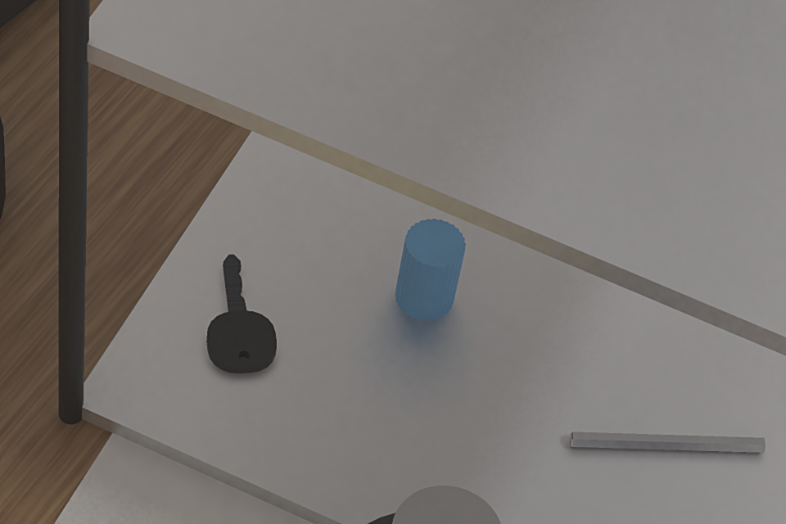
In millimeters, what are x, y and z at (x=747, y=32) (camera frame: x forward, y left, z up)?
(674, -100, 65)

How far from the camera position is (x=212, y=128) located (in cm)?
87.3

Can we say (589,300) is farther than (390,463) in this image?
Yes

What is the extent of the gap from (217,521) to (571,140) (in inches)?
8.01

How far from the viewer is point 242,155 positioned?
856 millimetres

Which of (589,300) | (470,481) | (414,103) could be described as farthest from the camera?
(589,300)

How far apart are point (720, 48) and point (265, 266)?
218 mm

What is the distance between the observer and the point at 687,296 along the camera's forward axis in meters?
0.615

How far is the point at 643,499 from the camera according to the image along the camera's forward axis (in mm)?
786

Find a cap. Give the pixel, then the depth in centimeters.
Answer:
(430,269), 79.8 centimeters

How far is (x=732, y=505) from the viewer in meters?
0.789

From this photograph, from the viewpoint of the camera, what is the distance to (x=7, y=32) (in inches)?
35.06

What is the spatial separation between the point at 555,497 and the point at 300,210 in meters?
0.143

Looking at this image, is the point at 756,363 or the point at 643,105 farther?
the point at 756,363

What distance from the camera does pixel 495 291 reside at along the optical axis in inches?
32.75

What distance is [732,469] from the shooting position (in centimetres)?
79.7

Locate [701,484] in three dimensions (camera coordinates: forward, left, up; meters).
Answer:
(0.792, -0.103, -0.074)
